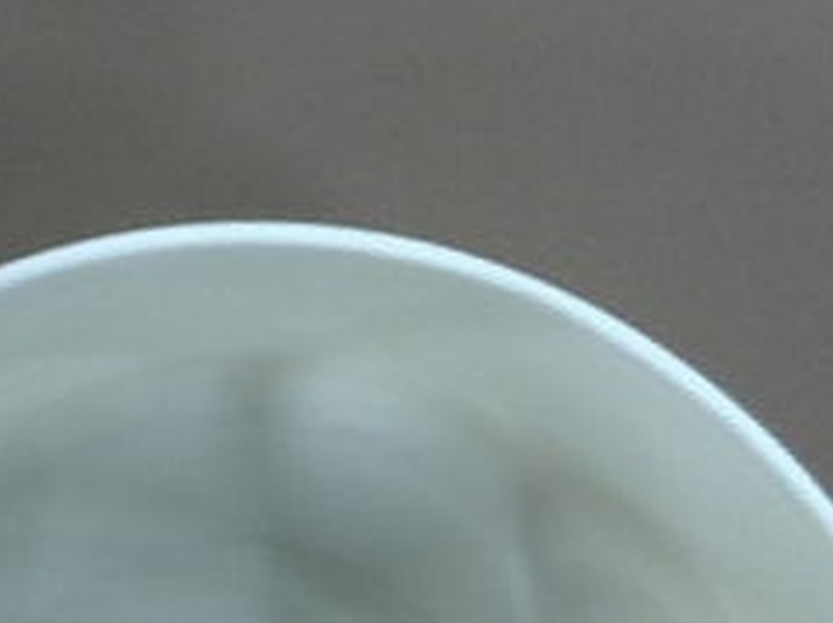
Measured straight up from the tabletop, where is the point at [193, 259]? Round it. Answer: 3 cm
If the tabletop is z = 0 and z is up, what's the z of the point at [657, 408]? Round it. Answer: 2 cm
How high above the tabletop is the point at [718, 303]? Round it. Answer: 0 cm
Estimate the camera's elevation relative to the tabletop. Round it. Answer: 18 cm
